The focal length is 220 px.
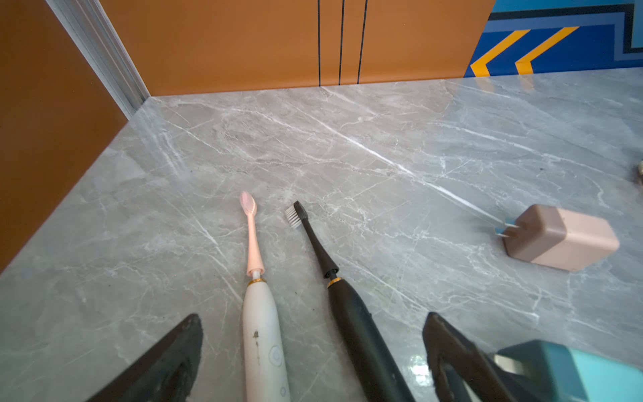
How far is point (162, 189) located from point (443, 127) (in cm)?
35.4

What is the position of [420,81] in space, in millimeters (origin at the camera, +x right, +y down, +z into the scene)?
(181, -185, 384)

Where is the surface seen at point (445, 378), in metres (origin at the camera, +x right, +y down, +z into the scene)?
(0.048, 0.062, 0.082)

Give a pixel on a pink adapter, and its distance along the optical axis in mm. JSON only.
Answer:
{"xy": [564, 239], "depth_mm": 156}

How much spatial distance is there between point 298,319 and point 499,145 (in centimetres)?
30.0

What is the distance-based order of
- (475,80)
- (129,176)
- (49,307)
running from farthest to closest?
(475,80)
(129,176)
(49,307)

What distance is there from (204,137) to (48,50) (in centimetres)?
21.2

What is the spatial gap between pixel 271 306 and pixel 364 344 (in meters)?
0.06

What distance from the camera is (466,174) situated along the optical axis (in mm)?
248

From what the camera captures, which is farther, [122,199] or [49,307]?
[122,199]

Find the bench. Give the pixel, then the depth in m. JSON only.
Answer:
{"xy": [382, 140], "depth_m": 0.290}

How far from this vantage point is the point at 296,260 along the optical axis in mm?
192

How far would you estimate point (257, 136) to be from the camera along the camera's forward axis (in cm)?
30.3

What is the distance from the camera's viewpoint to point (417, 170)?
0.25 meters

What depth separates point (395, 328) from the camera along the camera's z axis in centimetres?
15.8

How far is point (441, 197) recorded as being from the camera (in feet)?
0.75

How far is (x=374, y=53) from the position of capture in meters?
0.39

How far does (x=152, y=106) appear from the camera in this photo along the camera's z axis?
0.36 m

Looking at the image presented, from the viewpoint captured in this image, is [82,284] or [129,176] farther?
[129,176]
